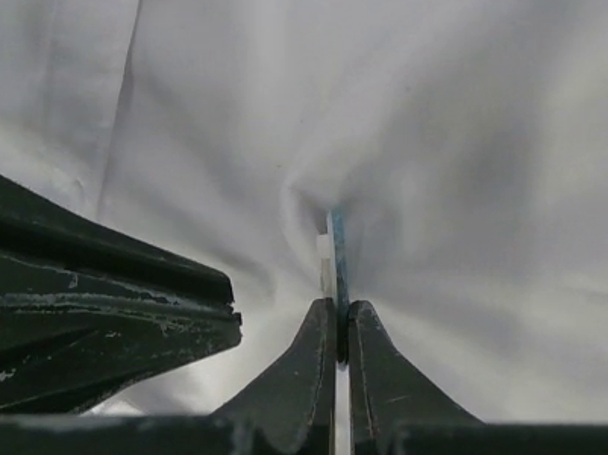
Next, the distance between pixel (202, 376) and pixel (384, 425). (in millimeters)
125 mm
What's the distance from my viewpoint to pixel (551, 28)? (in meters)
0.132 m
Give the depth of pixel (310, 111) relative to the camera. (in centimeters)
16.6 cm
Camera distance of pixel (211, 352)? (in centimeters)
14.6 cm
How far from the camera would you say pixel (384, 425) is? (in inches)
2.9 in
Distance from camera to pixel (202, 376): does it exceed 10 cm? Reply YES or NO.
YES
